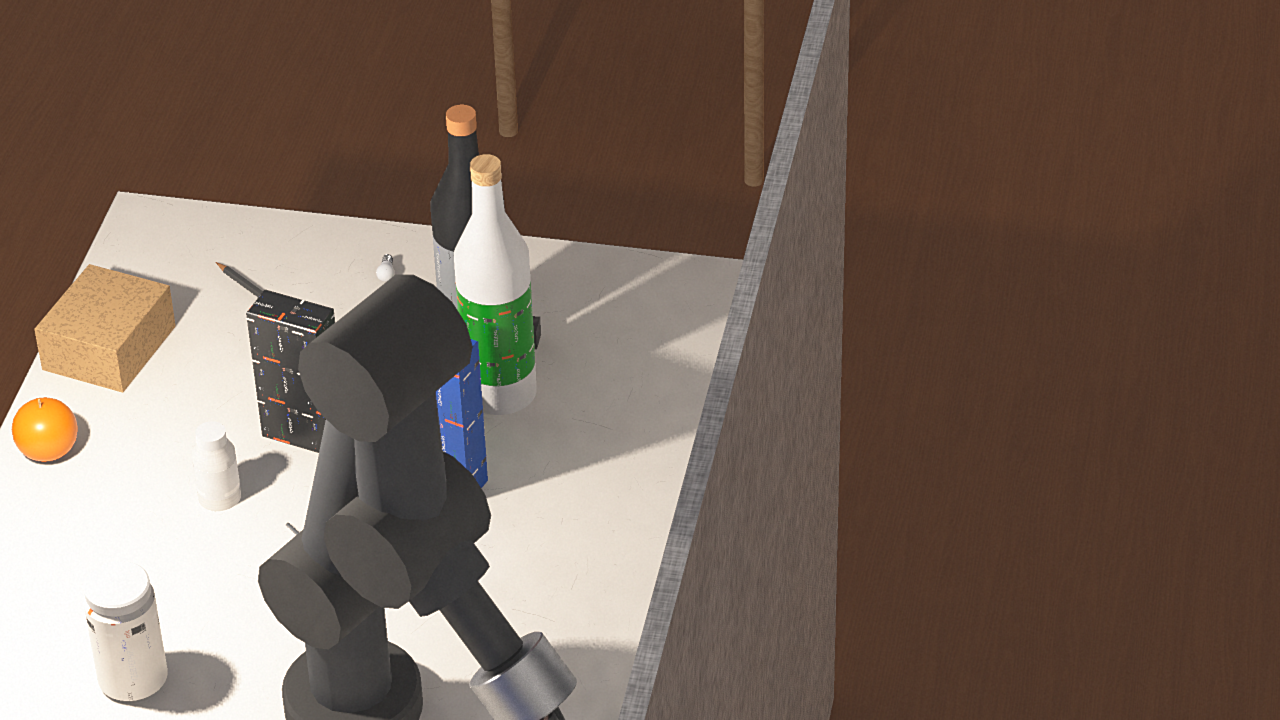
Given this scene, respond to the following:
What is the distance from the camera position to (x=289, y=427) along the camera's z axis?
11.451 feet

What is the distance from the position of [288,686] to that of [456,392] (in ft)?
1.118

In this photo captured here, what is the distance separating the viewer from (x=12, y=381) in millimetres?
4633

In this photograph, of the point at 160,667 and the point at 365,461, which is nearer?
the point at 365,461

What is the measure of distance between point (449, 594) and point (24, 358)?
1.854m

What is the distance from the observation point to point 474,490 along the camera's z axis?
2.971 meters

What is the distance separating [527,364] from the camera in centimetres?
351.1

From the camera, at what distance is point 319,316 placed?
339.8 cm

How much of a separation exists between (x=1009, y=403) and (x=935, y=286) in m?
0.258

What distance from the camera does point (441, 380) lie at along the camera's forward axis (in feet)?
9.391

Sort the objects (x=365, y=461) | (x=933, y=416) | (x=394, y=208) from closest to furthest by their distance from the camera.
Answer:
(x=365, y=461) < (x=933, y=416) < (x=394, y=208)

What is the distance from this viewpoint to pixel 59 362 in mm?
3583

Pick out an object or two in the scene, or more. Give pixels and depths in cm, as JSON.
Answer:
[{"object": "bulb", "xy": [385, 268], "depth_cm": 368.8}, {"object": "box", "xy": [278, 366], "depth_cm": 343.7}]

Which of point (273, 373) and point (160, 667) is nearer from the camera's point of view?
point (160, 667)

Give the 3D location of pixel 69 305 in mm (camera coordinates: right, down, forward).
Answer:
(-601, -57, 3591)

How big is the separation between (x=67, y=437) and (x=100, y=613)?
352 millimetres

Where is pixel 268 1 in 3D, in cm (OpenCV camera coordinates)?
(-57.6, -55.6, 528.6)

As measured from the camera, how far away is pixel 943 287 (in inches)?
186.53
